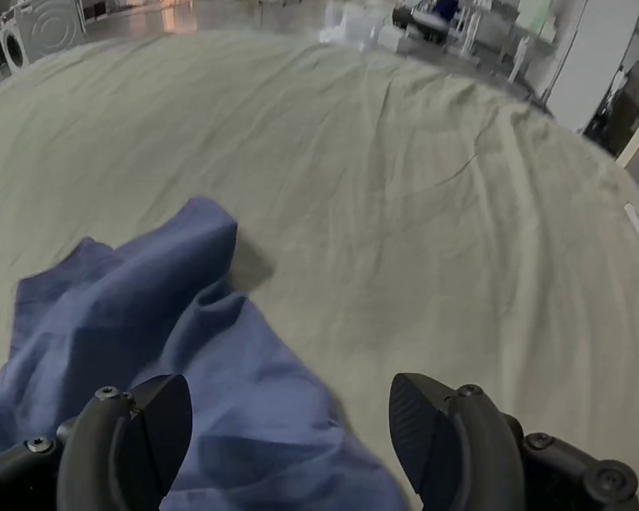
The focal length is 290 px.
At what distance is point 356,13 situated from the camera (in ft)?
11.134

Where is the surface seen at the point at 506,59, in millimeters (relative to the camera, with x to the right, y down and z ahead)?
(3052, -3065, 3206)

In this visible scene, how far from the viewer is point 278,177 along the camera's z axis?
0.218m

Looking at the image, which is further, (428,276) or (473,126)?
(473,126)

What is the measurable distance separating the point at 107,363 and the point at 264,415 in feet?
0.300

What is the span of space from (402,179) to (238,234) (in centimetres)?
14.7

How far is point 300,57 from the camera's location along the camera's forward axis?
1.317 feet

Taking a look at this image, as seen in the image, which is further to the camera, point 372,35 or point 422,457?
point 372,35

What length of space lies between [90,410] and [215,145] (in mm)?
231

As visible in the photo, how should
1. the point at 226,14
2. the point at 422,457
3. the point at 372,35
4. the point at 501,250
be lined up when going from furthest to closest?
the point at 226,14 → the point at 372,35 → the point at 501,250 → the point at 422,457

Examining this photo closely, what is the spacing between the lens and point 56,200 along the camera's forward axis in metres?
0.176

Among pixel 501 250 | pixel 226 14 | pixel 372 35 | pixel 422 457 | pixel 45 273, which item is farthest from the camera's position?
pixel 226 14

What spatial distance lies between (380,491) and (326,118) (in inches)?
12.26

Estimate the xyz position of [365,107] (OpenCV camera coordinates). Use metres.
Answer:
(0.058, -0.175, 0.309)

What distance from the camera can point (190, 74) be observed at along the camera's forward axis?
1.094 ft

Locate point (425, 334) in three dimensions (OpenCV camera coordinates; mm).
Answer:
(64, 47, 160)

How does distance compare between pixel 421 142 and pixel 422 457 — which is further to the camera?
pixel 421 142

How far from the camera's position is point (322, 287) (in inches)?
6.62

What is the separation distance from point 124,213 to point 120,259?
5.0cm

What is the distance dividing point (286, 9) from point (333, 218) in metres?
4.751

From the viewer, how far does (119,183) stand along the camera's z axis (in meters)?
0.195

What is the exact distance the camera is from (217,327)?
0.469 feet

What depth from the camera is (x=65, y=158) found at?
208mm
